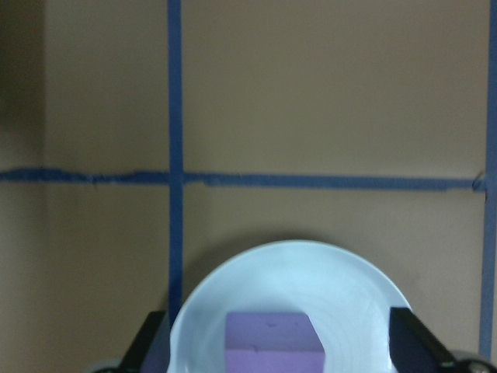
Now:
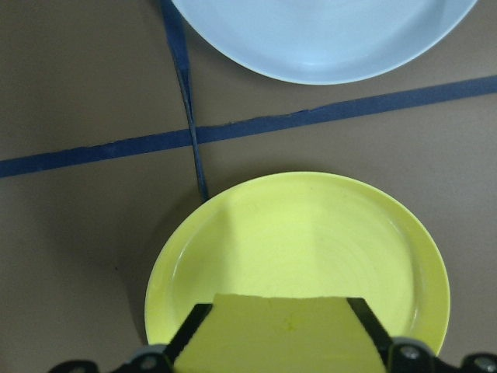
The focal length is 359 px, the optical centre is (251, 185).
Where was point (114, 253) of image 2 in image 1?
out of view
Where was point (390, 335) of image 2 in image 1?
on the gripper
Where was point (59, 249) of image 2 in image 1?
out of view
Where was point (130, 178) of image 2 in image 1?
out of view
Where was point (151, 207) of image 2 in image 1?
out of view
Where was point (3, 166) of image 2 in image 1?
out of view
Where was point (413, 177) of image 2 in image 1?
out of view
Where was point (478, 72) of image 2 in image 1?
out of view
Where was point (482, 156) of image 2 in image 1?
out of view
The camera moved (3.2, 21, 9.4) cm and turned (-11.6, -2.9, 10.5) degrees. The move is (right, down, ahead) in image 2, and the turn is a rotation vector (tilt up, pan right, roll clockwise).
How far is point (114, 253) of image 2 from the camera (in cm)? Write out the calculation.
In image 1: out of view, so can't triangulate
Depth by eye ≈ 23.7 cm
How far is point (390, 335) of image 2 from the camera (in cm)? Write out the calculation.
In image 1: it moves with the camera, so can't triangulate
Depth by eye ≈ 12.3 cm
